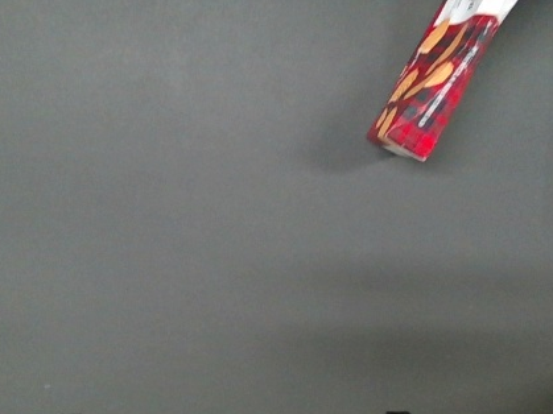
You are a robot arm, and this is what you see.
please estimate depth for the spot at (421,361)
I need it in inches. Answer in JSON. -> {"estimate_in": 22.3}
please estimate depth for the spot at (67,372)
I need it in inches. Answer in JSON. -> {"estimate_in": 23.3}
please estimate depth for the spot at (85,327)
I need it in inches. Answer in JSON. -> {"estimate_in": 22.9}
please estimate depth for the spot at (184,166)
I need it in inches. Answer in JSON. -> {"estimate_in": 21.7}
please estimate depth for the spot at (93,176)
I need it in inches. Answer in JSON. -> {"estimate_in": 21.9}
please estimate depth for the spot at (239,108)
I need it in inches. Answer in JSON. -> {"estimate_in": 21.3}
